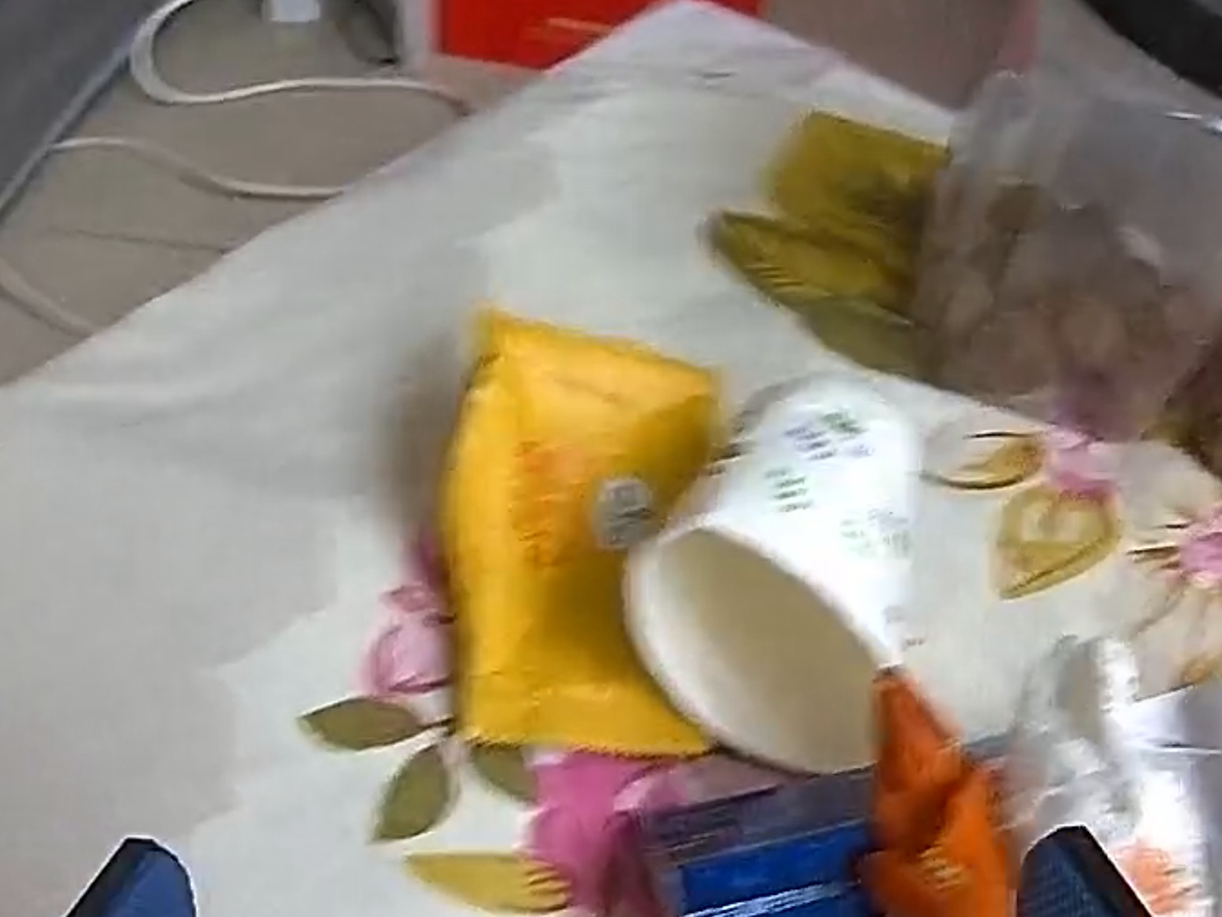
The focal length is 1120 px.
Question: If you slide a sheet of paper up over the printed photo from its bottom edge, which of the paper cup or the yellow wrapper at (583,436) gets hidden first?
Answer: The paper cup.

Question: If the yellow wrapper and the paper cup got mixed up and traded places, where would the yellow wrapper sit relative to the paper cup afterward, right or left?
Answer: Right.

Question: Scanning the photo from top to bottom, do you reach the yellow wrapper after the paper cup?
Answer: No.

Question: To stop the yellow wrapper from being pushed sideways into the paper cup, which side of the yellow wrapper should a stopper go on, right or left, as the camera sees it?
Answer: Right.

